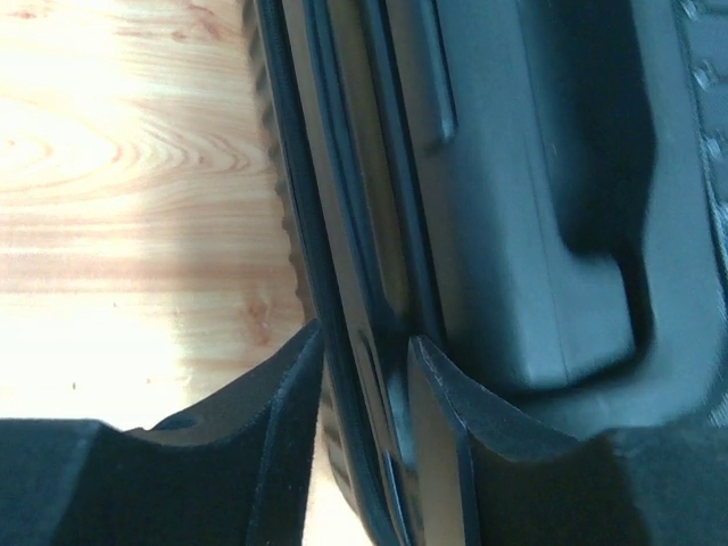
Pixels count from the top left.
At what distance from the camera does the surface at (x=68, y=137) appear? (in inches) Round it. 10 in.
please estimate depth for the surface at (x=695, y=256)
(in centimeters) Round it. 15 cm.
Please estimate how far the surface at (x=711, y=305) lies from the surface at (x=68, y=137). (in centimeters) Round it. 30 cm.
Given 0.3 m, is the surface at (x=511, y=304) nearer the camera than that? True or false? True.
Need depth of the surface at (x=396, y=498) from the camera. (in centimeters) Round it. 15 cm.
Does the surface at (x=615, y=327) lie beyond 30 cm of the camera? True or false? False.
